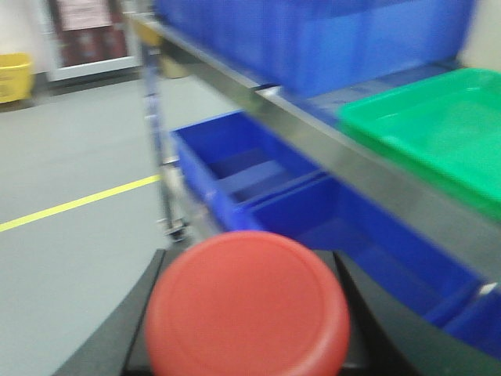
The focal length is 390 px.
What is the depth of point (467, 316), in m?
0.703
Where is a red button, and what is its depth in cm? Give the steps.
Location: (247, 303)
Endpoints: (149, 303), (345, 303)
Span in the image = 345 - 149 = 196 px
True span ≈ 4.4 cm
Depth = focal length × true span / span in the image = 390 × 4.4 / 196 = 8.8 cm
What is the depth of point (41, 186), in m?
2.009
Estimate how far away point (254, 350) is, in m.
0.075
